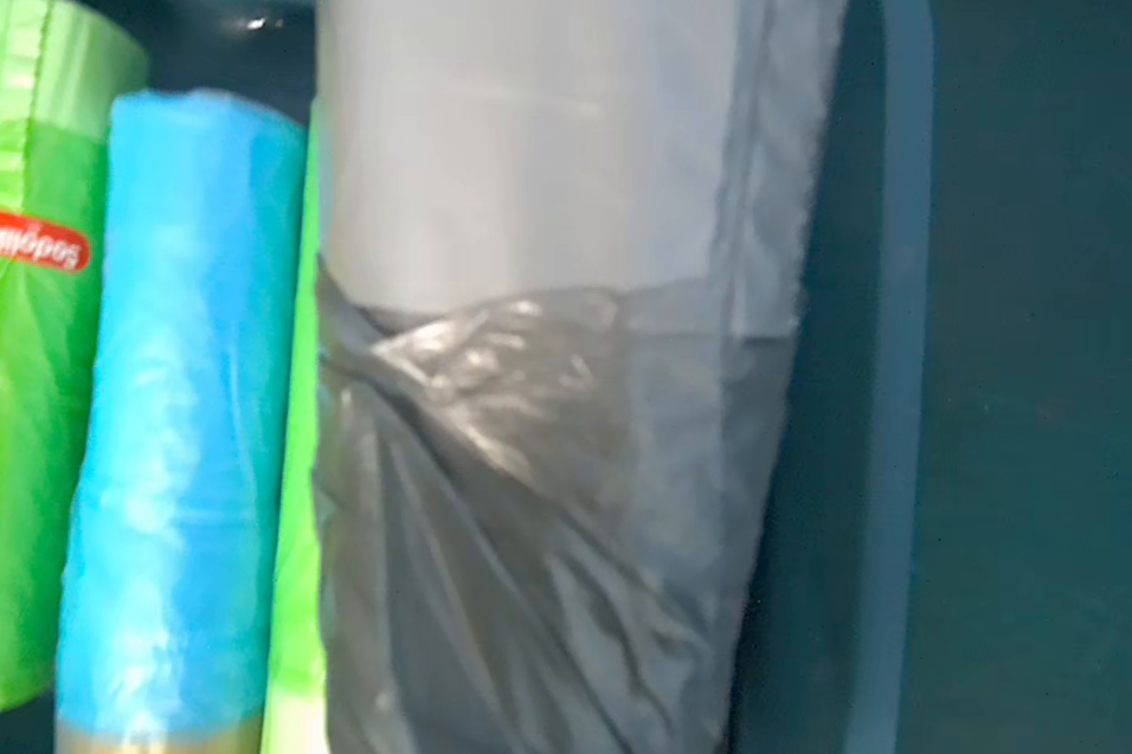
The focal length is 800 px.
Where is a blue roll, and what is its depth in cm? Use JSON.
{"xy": [162, 648], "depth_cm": 15.9}
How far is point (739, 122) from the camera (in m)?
0.07
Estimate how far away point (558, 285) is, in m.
0.07
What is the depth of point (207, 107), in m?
0.16
